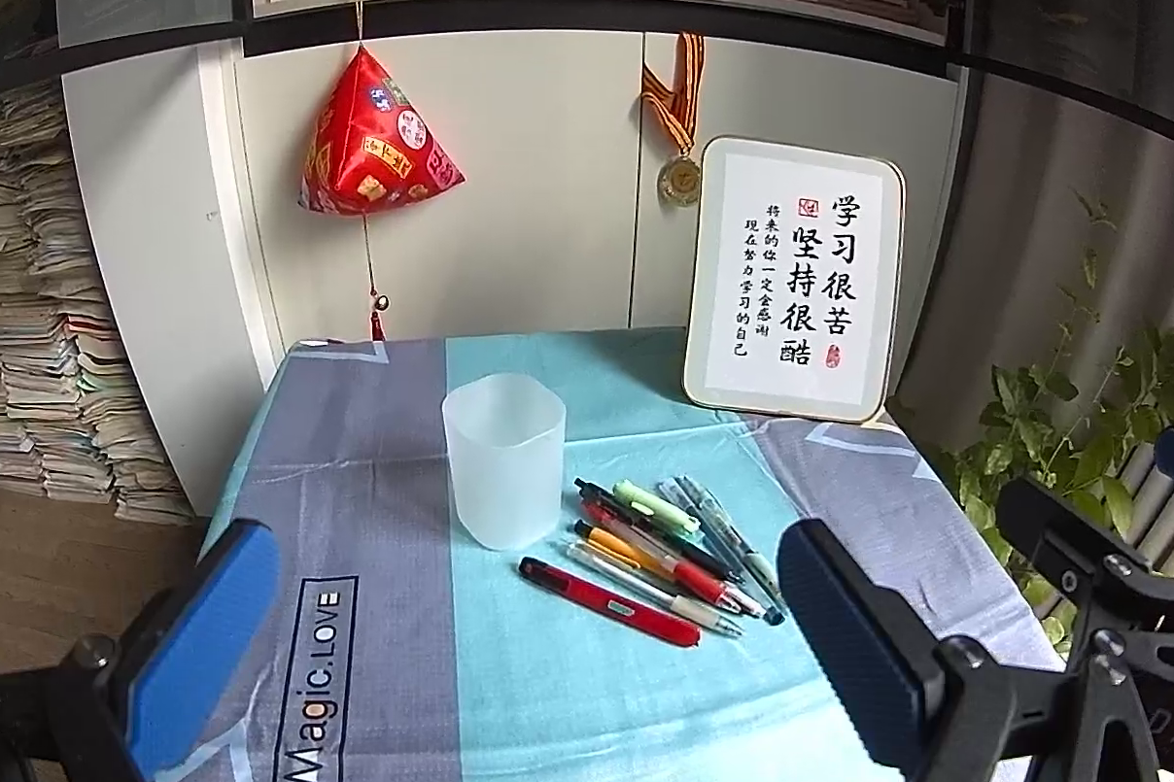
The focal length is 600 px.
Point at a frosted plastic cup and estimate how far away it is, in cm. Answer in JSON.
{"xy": [504, 461], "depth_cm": 34.3}
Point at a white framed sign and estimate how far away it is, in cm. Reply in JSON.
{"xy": [793, 294], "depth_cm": 49.1}
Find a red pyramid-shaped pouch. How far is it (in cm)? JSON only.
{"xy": [378, 153], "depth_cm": 59.3}
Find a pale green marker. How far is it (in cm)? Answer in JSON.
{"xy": [655, 505], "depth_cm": 39.2}
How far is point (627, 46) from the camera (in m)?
0.667
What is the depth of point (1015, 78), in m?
0.560
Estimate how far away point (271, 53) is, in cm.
63.3
